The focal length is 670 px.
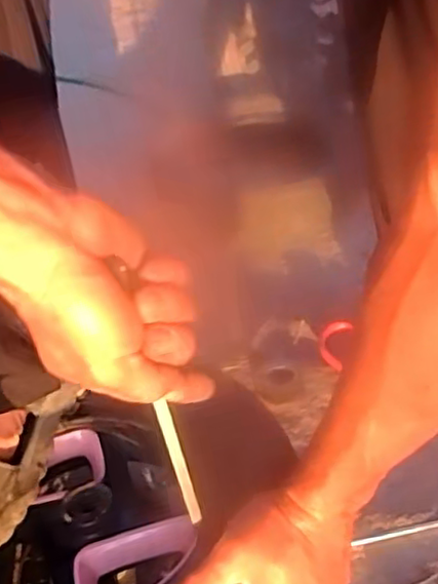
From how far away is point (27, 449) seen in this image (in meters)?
0.532

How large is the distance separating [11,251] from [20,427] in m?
0.266

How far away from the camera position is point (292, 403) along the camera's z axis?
72.5 centimetres

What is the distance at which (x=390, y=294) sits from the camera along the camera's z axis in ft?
1.079

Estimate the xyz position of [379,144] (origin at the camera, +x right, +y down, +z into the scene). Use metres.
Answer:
(0.139, -0.124, 0.586)

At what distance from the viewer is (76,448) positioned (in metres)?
0.598

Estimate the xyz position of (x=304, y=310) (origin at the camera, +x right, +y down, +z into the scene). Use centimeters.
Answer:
(12.7, 3.0, 98.2)

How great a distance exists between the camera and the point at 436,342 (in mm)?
313

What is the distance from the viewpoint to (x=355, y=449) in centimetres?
37.8

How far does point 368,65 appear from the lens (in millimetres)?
591

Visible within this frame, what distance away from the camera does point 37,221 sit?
12.55 inches

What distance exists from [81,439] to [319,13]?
0.895 m

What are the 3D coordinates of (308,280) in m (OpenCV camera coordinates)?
(0.134, -0.014, 0.993)

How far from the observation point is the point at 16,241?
311 millimetres
